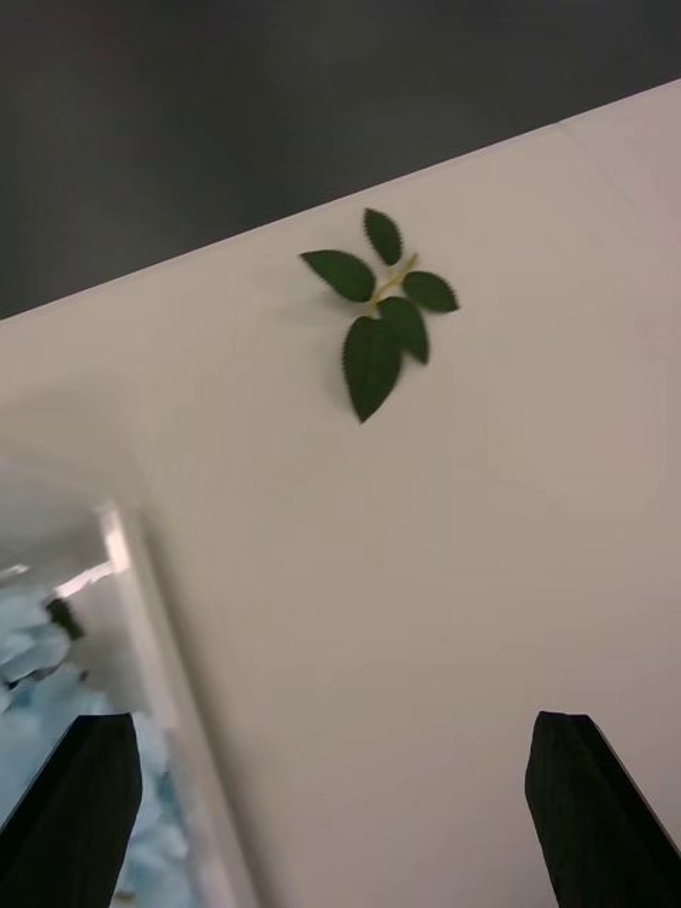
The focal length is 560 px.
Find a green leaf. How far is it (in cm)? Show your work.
Location: (372, 361)
Edge pixels: (372, 318), (372, 413)
Size in pixels = 413 − 318 = 95 px
Real size ≈ 6.9 cm
Depth = focal length × real size / size in pixels = 560 × 6.9 / 95 = 40.7 cm
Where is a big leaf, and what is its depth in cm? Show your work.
Location: (403, 319)
Edge pixels: (389, 298), (427, 354)
Size in pixels = √((427 − 389)² + (354 − 298)²) = 68 px
Real size ≈ 5.1 cm
Depth = focal length × real size / size in pixels = 560 × 5.1 / 68 = 42.0 cm
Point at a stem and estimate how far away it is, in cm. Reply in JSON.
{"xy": [412, 263], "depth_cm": 42.5}
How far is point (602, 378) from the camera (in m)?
0.393
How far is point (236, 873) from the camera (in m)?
0.282
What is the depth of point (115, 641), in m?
0.331
